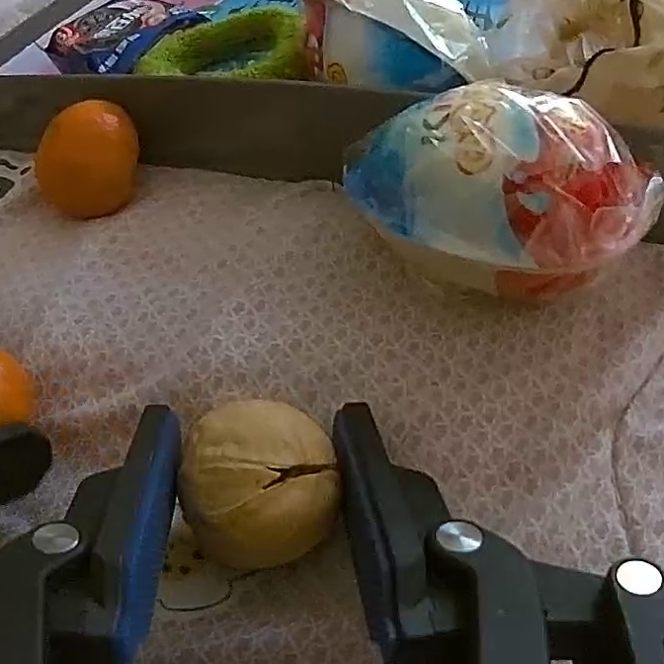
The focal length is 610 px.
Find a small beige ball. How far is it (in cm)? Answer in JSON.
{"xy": [257, 473], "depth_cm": 10.1}
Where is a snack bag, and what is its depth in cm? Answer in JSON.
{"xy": [510, 193], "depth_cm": 11.4}
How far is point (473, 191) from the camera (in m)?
0.117
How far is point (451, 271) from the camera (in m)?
0.129
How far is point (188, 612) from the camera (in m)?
0.106
